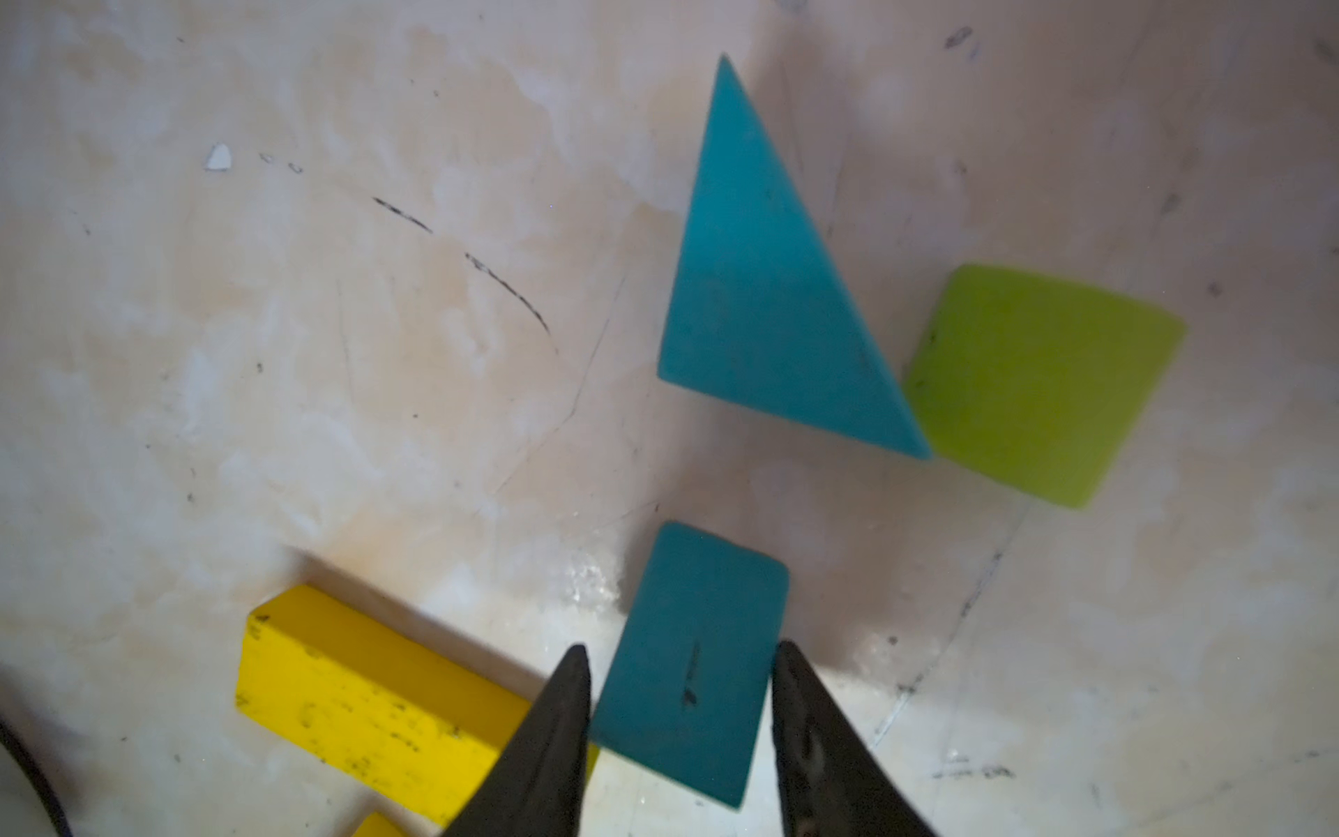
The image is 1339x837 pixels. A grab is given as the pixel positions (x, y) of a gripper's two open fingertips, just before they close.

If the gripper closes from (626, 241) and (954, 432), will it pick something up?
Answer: Yes

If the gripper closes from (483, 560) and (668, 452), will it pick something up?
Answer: No

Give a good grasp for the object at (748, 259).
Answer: [[633, 384], [873, 229]]

